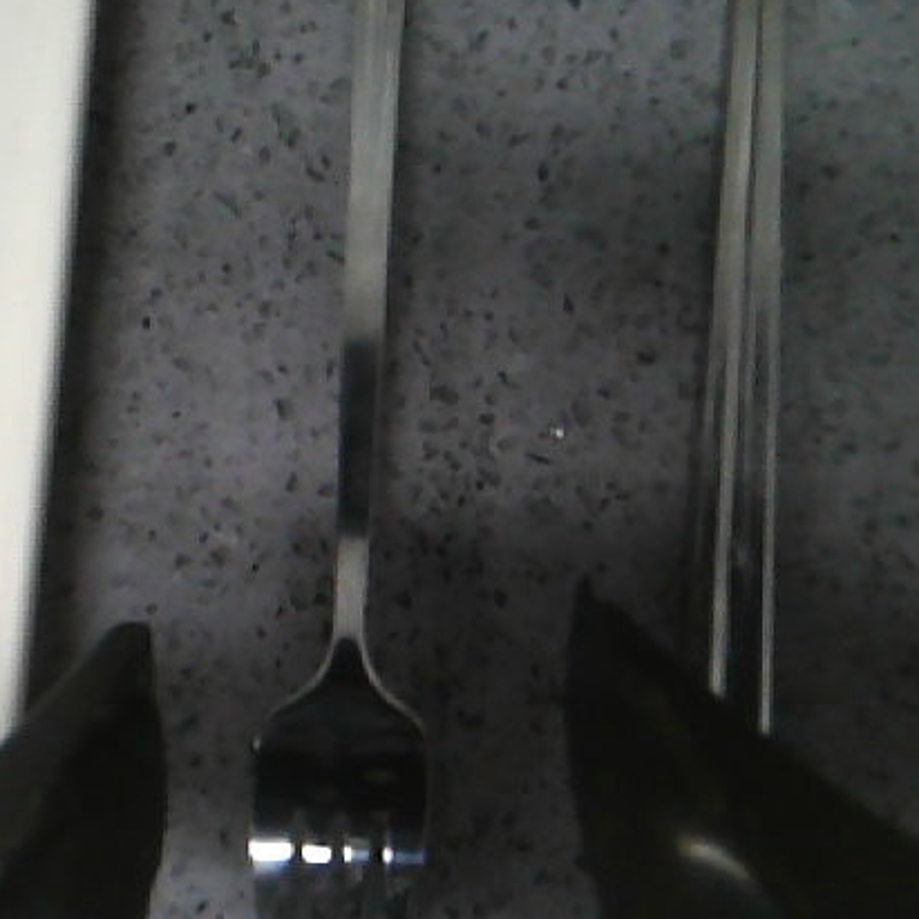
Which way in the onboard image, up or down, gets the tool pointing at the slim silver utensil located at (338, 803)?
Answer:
Head down to aim at the slim silver utensil located at (338, 803).
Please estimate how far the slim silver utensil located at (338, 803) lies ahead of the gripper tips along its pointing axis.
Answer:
Approximately 0.020 meters.
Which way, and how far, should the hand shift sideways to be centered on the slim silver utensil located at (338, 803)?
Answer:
Probably 0.004 meters left.
